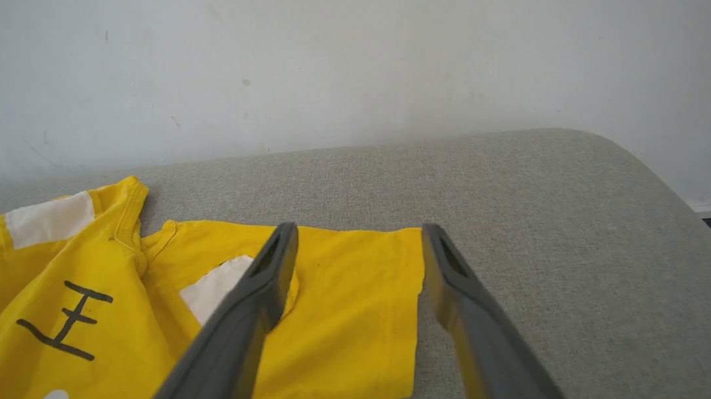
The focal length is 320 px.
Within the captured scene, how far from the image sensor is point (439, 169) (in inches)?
12.47

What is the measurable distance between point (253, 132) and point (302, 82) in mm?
113

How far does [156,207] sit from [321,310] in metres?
0.21

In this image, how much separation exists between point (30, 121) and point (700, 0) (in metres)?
0.89

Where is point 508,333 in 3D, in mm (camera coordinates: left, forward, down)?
(-32, 68, 28)

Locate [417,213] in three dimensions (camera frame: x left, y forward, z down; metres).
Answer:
(-0.051, 0.271, 0.012)

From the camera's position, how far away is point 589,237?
241 millimetres

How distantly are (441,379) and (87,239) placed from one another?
28.3 cm

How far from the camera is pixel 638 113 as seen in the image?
17.19 inches

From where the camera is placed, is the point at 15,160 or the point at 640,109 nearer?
the point at 640,109

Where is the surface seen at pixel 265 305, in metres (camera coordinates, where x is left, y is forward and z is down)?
(0.023, 0.082, 0.026)

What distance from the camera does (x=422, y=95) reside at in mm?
424

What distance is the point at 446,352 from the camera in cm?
18.6

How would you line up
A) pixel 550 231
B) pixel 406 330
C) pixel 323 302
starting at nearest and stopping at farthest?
pixel 406 330 → pixel 323 302 → pixel 550 231

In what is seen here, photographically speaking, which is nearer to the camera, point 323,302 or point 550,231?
point 323,302

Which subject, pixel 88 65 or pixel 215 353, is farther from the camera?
pixel 88 65

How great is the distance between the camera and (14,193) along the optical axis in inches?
14.74

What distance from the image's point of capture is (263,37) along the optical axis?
374mm

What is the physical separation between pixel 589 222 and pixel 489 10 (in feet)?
0.82

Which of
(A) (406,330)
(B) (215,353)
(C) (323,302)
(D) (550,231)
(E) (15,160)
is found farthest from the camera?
(E) (15,160)

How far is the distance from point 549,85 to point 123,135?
0.60 metres

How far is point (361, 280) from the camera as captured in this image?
22.3cm

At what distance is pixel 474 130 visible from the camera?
1.510ft
